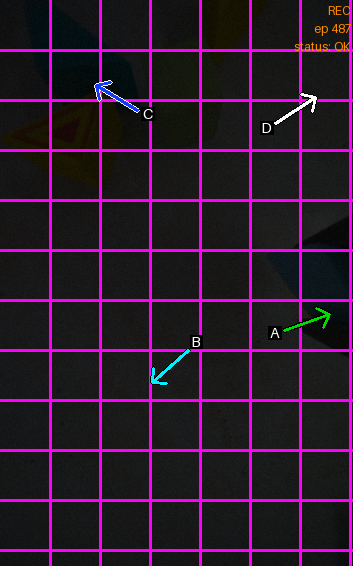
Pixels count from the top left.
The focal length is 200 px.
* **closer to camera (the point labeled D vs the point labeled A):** The point labeled A
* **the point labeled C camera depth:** 10.5 centimetres
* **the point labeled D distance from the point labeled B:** 21.1 centimetres
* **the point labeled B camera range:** 13.6 centimetres
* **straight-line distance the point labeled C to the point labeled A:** 15.6 centimetres
